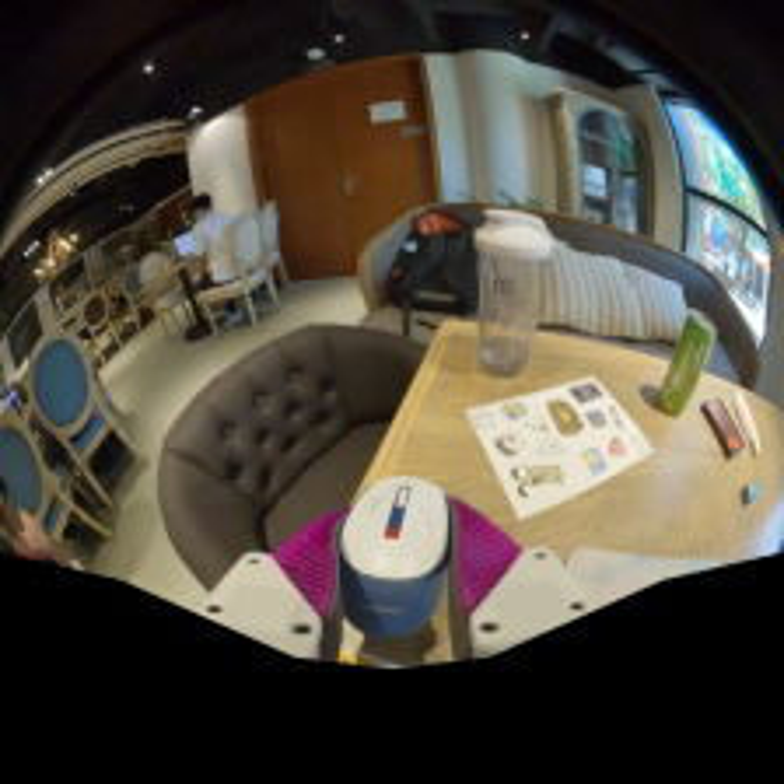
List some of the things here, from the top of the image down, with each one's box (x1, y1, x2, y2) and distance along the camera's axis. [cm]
- blue upholstered chair: [256, 200, 290, 287]; 238.2 cm
- black backpack: [385, 210, 480, 336]; 109.6 cm
- striped cushion: [539, 242, 644, 340]; 89.0 cm
- brown tufted armchair: [158, 326, 424, 592]; 62.2 cm
- white sticker sheet: [466, 378, 654, 518]; 30.5 cm

